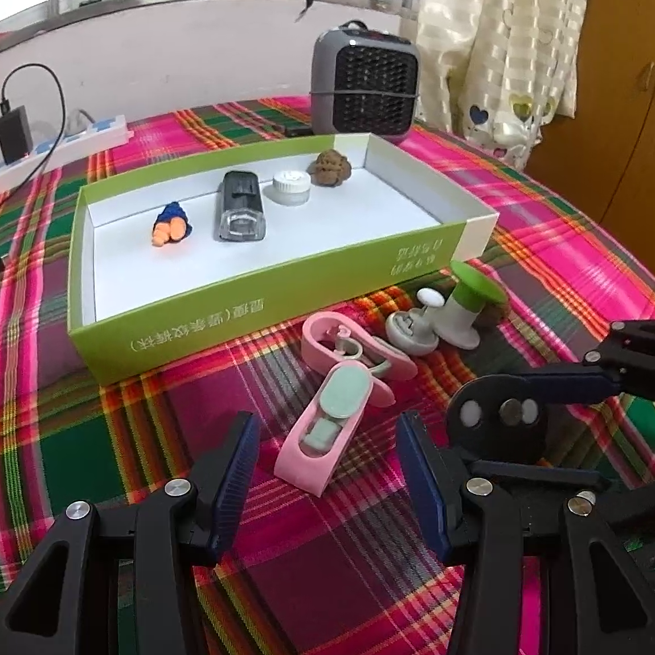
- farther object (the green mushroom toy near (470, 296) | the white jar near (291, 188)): white jar
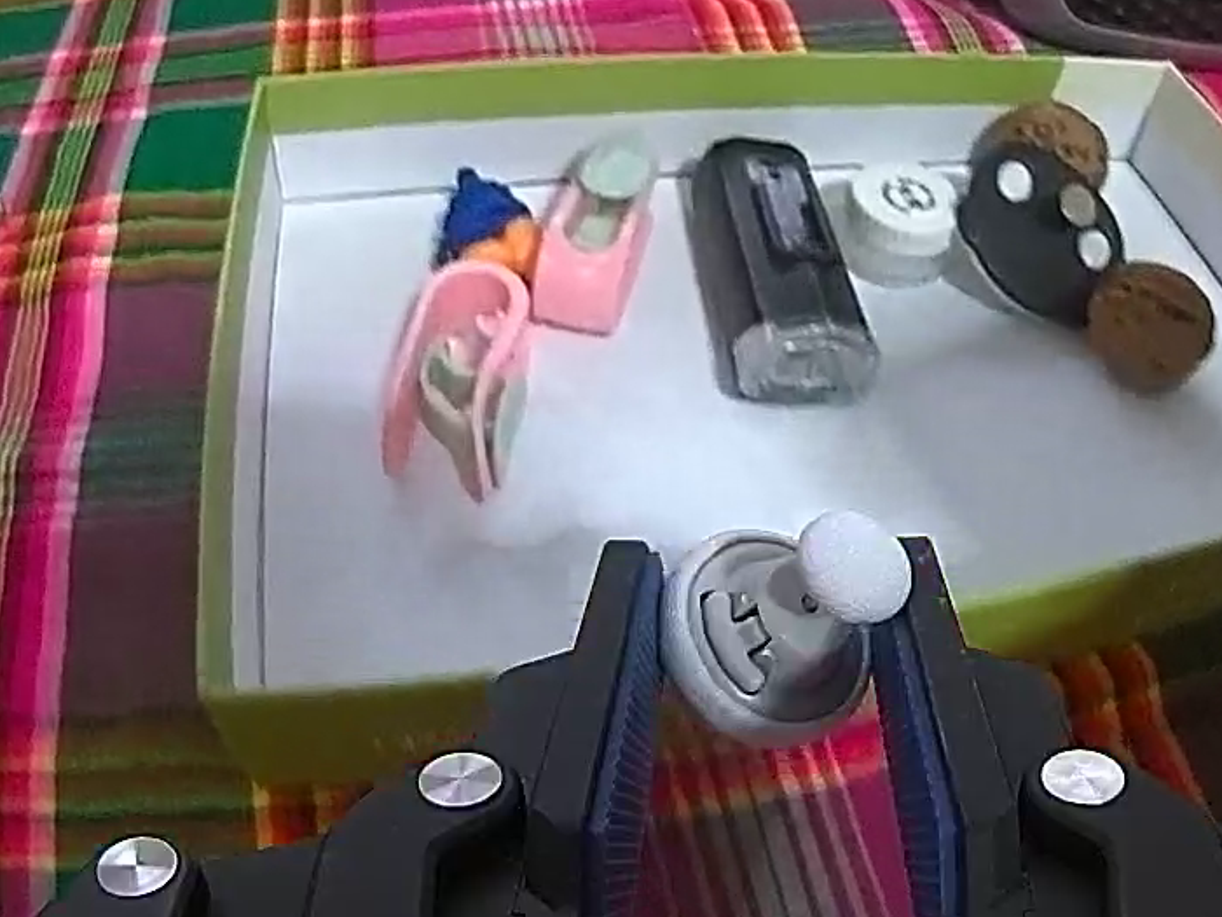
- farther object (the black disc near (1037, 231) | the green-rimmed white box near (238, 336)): black disc
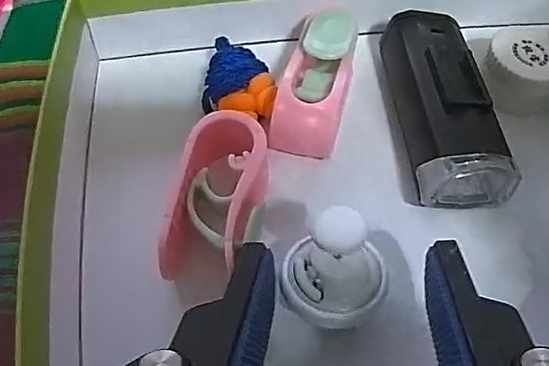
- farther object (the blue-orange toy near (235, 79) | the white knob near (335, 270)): blue-orange toy
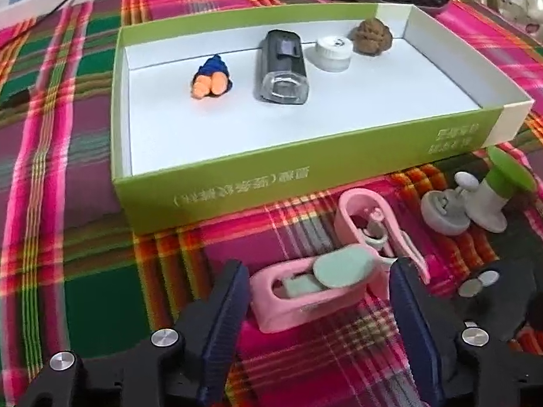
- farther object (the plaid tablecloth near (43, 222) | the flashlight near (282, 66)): flashlight
